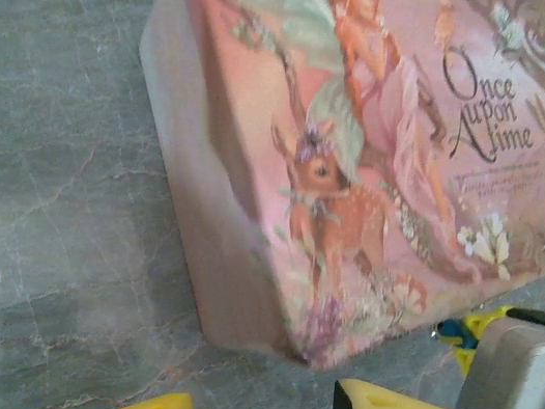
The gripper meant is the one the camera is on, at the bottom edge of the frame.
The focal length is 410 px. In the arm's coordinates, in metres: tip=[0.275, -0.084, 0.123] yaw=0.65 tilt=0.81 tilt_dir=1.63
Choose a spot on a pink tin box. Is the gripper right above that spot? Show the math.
Pink tin box: at (366, 156)
Going straight down, the gripper lands at: (143, 366)
Error right in the image: about 0.063 m
Error up in the image: about 0.083 m
Image right, in the arm's axes = (cos(yaw), sin(yaw)) = (cos(0.65), sin(0.65)) = (0.796, 0.605)
Image up, in the arm's axes = (-sin(yaw), cos(yaw)) = (-0.605, 0.796)
Move = error right * image right + error up * image up = 0.063 * (0.796, 0.605) + 0.083 * (-0.605, 0.796) = (0.000, 0.104) m
Goal = tip + move = (0.275, -0.084) + (0.000, 0.104) = (0.275, 0.020) m
Length of the move = sqrt(0.000^2 + 0.104^2) = 0.104 m
Lined up (within 0.02 m)? 0.104 >= 0.02, so no
